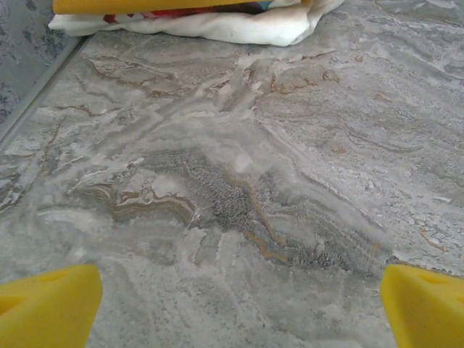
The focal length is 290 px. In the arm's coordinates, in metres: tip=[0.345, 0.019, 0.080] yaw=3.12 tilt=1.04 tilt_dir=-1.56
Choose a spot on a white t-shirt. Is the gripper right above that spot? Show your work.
White t-shirt: pixel (218, 25)
Spot straight below the gripper: (246, 311)
Gap right in the picture ~ -0.020 m
Gap up in the picture ~ 0.225 m
Picture right, in the arm's axes = (cos(yaw), sin(yaw)) = (cos(3.12), sin(3.12)) = (-1.000, 0.022)
Picture up, in the arm's axes = (-sin(yaw), cos(yaw)) = (-0.022, -1.000)
Move = gap right * picture right + gap up * picture up = -0.020 * (-1.000, 0.022) + 0.225 * (-0.022, -1.000) = (0.015, -0.225) m
New position = tip + move = (0.345, 0.019) + (0.015, -0.225) = (0.360, -0.206) m
Length of the move = sqrt(0.015**2 + (-0.225)**2) = 0.225 m
Lined up (within 0.02 m)? 0.225 >= 0.02, so no
